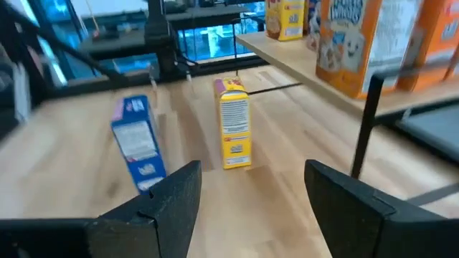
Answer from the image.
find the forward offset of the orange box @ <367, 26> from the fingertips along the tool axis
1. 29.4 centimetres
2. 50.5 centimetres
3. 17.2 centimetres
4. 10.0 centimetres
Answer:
4
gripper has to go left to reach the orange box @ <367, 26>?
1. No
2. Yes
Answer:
1
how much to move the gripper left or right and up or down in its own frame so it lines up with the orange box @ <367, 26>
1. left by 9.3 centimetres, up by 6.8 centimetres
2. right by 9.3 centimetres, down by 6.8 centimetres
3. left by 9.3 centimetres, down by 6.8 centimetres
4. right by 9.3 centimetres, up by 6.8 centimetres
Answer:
4
